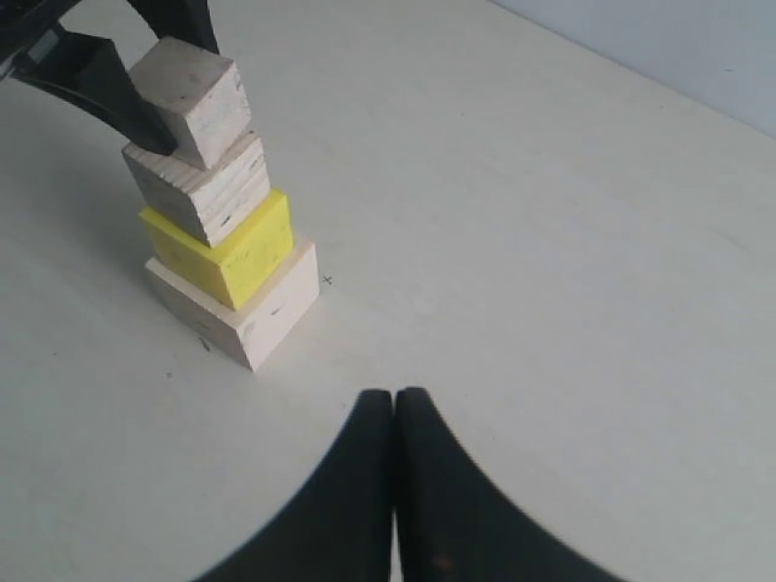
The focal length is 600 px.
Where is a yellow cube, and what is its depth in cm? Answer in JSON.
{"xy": [230, 269], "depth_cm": 34.7}
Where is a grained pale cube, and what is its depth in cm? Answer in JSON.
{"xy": [192, 85], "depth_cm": 27.6}
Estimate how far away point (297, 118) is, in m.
0.577
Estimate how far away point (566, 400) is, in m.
0.450
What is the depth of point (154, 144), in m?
0.287
